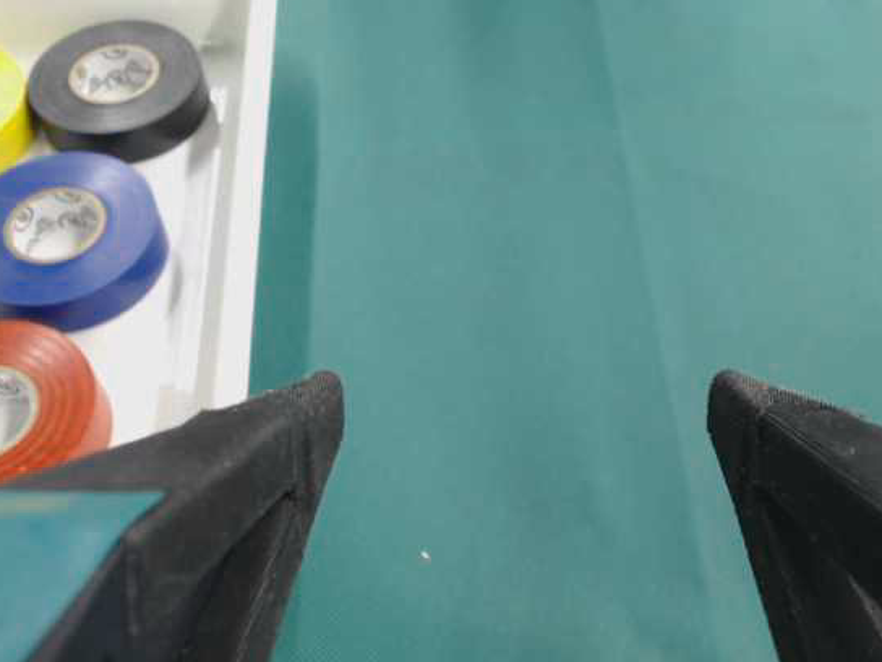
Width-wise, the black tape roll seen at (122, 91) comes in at 6.8 centimetres.
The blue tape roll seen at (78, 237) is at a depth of 39.9 centimetres.
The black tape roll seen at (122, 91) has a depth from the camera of 42.7 centimetres.
